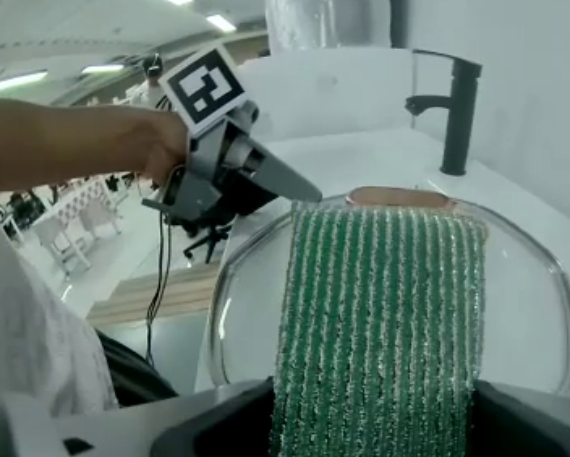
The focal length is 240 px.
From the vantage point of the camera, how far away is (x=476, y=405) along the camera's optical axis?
1.88 inches

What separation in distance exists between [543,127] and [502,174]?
113 millimetres

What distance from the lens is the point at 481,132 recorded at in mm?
355

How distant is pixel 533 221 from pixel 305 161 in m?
0.438

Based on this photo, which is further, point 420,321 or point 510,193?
point 510,193

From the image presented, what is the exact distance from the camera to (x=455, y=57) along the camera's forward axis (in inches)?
10.29

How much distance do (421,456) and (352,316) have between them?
5.3 centimetres

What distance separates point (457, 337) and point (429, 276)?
23 millimetres

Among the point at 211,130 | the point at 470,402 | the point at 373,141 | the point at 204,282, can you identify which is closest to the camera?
the point at 470,402

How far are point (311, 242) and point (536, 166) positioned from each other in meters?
0.388

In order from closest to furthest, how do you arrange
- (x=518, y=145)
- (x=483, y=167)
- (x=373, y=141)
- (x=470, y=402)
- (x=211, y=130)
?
(x=470, y=402), (x=211, y=130), (x=518, y=145), (x=483, y=167), (x=373, y=141)

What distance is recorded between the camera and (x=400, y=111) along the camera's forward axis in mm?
652

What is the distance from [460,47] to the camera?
37.9 centimetres

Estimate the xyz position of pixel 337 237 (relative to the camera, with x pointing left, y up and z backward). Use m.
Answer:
(-0.019, -0.003, -0.090)

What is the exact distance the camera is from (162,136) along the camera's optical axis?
0.237 m

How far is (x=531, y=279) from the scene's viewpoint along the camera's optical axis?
13.9 centimetres

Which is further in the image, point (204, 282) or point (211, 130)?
point (204, 282)

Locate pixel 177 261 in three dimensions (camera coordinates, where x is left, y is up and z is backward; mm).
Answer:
(861, -243, -1999)

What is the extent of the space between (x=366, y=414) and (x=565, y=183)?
37.4cm

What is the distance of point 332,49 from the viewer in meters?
0.613

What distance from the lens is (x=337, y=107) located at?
675 mm

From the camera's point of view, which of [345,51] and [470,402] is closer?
[470,402]

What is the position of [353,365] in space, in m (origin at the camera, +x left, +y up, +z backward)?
(-0.020, -0.044, -0.070)
